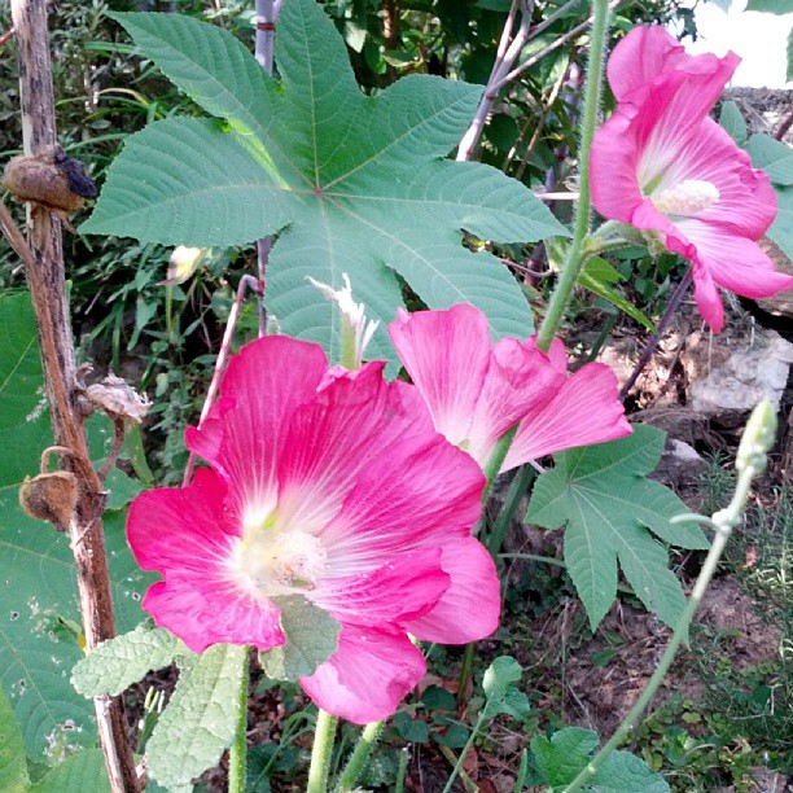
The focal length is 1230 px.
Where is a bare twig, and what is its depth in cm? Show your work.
Pixel: (220, 363)
Edges: (182, 485), (246, 275)
Apparent size = √((246 - 182)² + (485 - 275)²) = 220 px
True size ≈ 9.5 cm
Depth = focal length · true size / apparent size = 1230 · 9.5 / 220 = 53.1 cm
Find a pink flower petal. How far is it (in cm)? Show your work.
Pixel: (197, 568)
Edges: (157, 490), (236, 643)
Apparent size = √((236 - 157)² + (643 - 490)²) = 172 px
True size ≈ 4.5 cm
Depth = focal length · true size / apparent size = 1230 · 4.5 / 172 = 32.2 cm
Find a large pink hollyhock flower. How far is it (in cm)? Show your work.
Pixel: (321, 526)
Edges: (202, 425), (472, 640)
Apparent size = √((472 - 202)² + (640 - 425)²) = 345 px
True size ≈ 9.4 cm
Depth = focal length · true size / apparent size = 1230 · 9.4 / 345 = 33.5 cm
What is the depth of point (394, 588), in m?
0.331
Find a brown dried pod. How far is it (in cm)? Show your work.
Pixel: (118, 399)
Edges: (88, 386), (148, 411)
Apparent size = √((148 - 88)² + (411 - 386)²) = 65 px
True size ≈ 1.9 cm
Depth = focal length · true size / apparent size = 1230 · 1.9 / 65 = 36.0 cm
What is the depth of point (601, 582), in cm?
70.5
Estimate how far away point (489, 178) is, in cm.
50.9
